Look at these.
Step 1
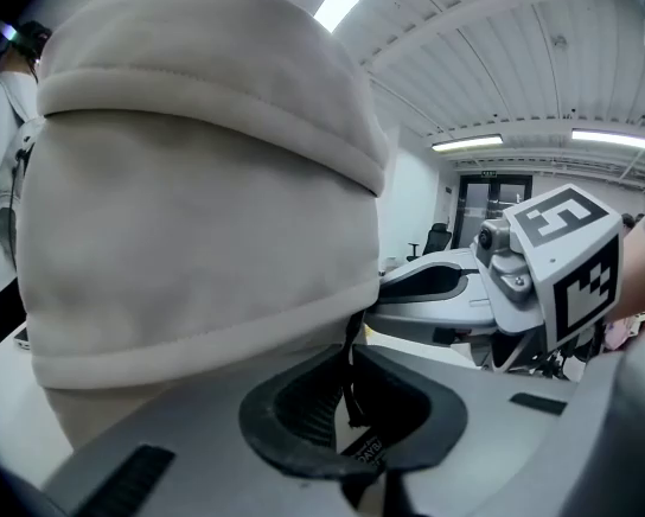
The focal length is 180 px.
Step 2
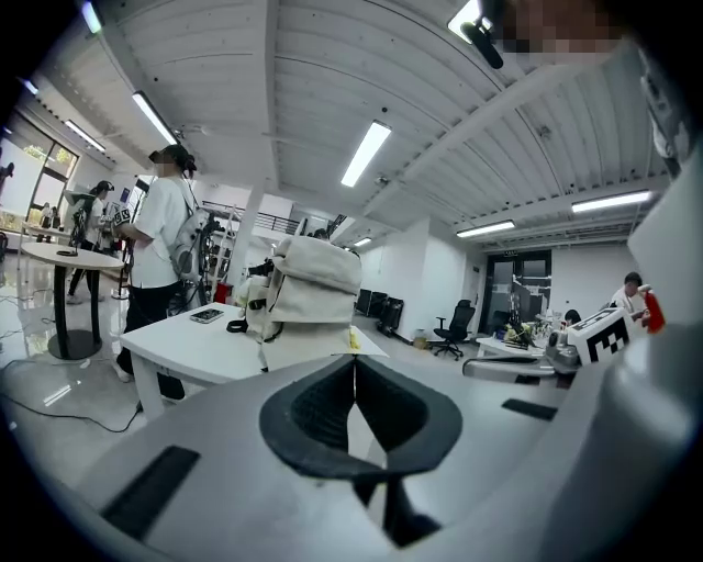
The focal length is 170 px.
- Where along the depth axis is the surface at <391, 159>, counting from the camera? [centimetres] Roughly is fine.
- Estimated at 211 cm.
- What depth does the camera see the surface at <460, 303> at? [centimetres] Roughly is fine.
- Somewhere near 318 cm.
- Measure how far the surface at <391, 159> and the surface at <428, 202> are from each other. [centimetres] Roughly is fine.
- They're about 129 cm apart.
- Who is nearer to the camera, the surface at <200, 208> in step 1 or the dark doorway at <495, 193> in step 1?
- The surface at <200, 208> in step 1.
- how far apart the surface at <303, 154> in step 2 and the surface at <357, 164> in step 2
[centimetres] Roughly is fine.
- The distance is about 112 cm.
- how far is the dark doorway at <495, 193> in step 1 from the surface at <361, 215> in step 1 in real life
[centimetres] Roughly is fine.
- It comes to 548 cm.
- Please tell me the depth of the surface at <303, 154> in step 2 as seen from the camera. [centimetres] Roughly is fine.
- About 226 cm.
